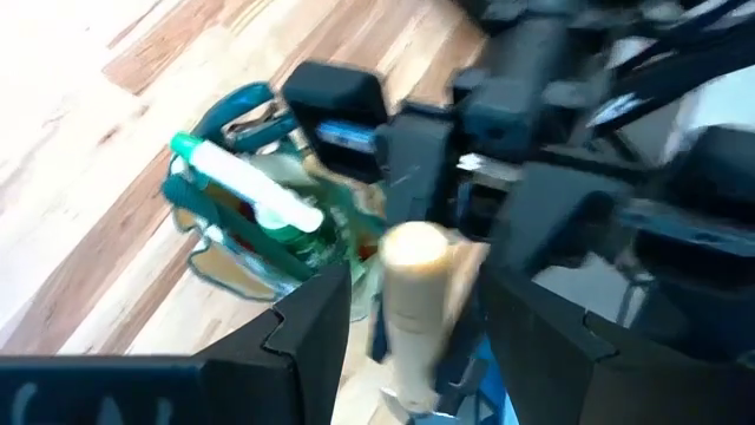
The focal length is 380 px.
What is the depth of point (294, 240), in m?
0.27
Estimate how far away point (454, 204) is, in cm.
14.5
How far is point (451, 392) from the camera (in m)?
0.12
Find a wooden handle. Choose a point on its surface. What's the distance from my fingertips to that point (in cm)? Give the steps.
Where the fingertips would meet: at (415, 282), depth ≈ 11.0 cm
Wooden handle: at (415, 246), depth ≈ 8.7 cm
Forward = object depth − fingertip depth = 8.7 − 11.0 = -2.3 cm
Right of the fingertips ≈ -0.2 cm
Down from the fingertips ≈ -1.2 cm
Total distance = √(forward² + right² + down²) = √((-2.3)² + (-0.2)² + (-1.2)²) = 2.6 cm
